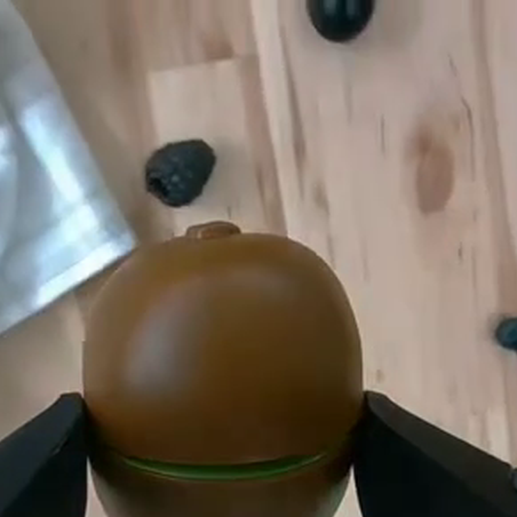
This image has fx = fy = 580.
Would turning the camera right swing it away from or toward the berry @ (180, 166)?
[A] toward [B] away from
B
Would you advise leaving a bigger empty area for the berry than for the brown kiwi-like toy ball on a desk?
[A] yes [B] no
B
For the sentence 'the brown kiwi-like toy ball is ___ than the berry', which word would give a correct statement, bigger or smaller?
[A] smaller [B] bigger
B
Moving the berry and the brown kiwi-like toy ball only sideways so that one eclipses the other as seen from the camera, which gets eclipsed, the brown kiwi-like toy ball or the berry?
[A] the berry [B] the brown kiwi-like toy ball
A
